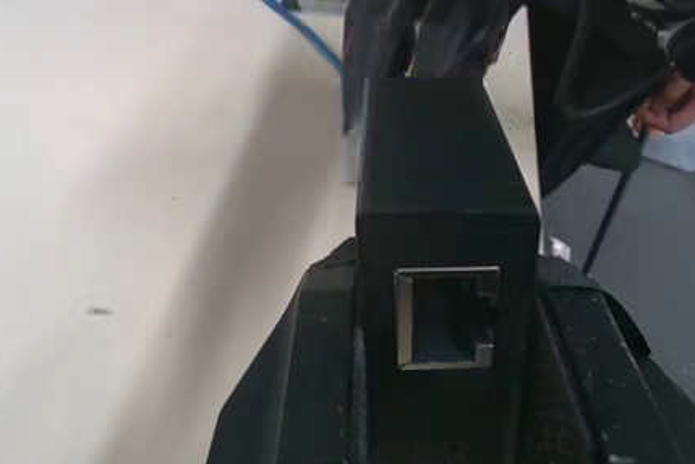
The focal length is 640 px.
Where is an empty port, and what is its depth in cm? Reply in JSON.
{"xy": [444, 317], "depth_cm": 7.3}
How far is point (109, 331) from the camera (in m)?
0.197
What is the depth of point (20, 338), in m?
0.184
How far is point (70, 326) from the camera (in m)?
0.193
